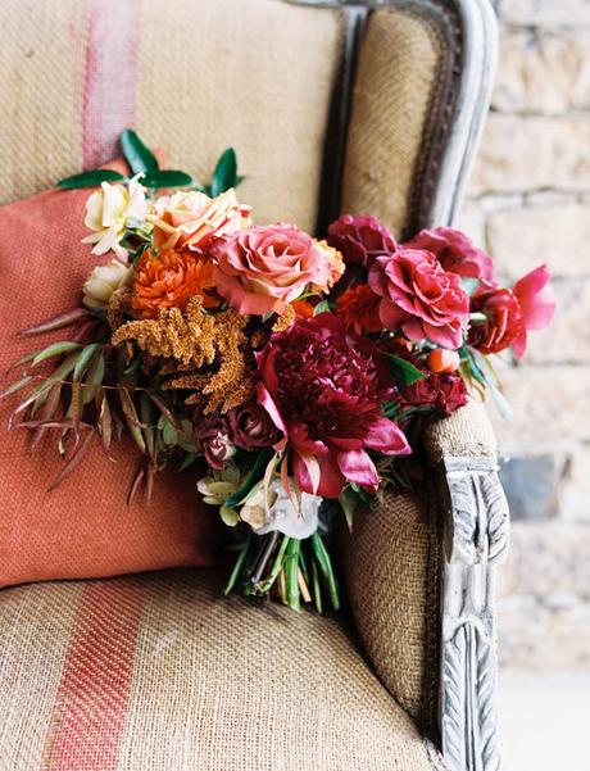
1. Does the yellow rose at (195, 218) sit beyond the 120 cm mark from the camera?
no
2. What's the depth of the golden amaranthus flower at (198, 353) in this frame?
83.7 cm
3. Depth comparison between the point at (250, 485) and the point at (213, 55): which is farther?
the point at (213, 55)
